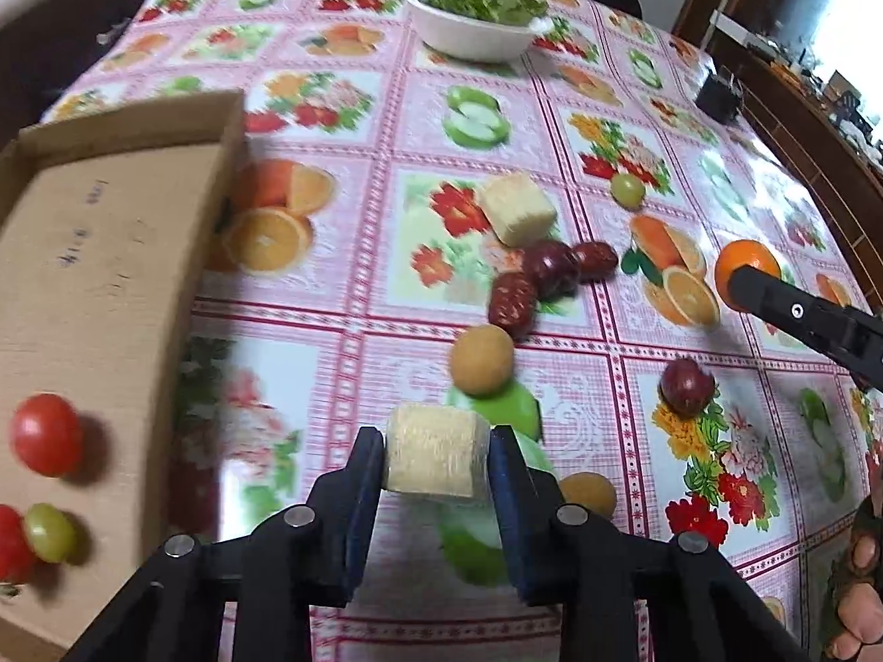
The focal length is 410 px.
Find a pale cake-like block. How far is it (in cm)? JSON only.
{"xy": [438, 447], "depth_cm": 10.5}
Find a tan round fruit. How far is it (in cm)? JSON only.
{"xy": [481, 354], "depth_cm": 15.2}
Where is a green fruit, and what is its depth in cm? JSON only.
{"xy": [629, 190], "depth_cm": 23.7}
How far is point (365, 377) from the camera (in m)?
0.162
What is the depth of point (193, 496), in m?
0.124
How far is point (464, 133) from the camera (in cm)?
25.7
